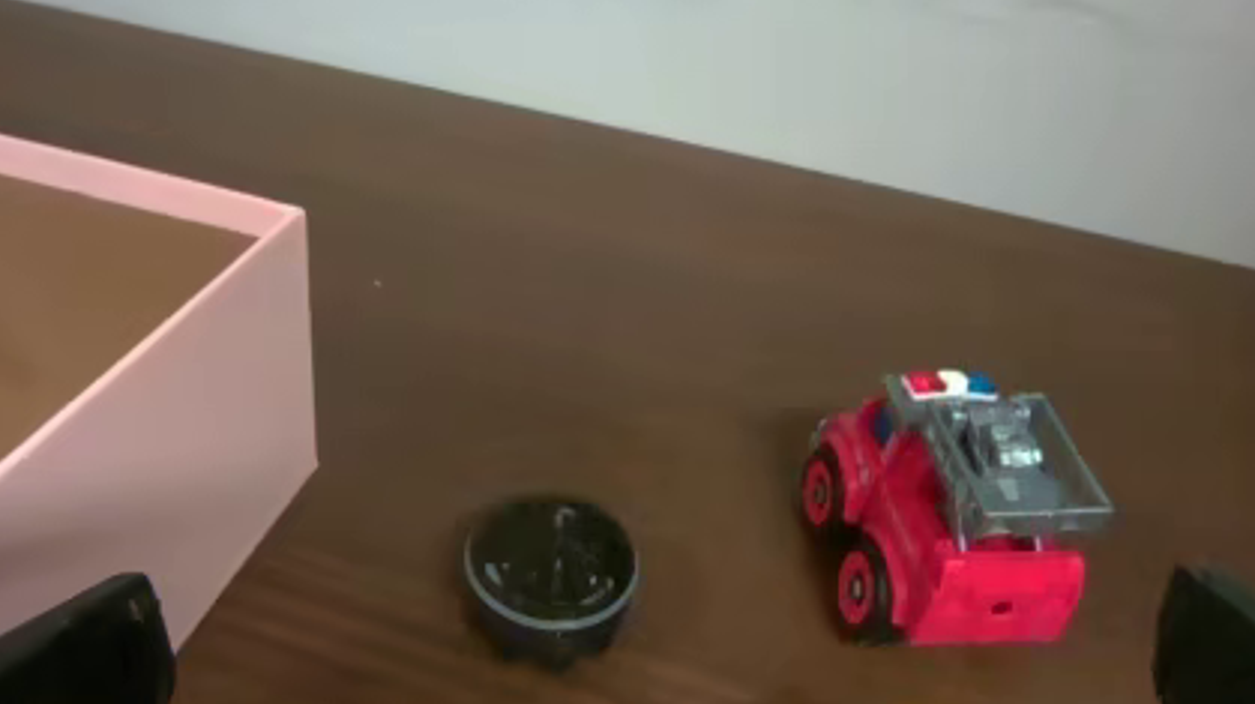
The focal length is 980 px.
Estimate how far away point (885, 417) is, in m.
0.320
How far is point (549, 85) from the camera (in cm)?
63.4
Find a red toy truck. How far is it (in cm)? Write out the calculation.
Position in the image: (950, 483)
Endpoints: (955, 372), (955, 642)
Apparent span = 642 - 372 = 270 px
Physical span ≈ 8.1 cm
Distance = focal length · physical span / apparent span = 980 · 8.1 / 270 = 29.4 cm
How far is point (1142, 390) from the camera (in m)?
0.454
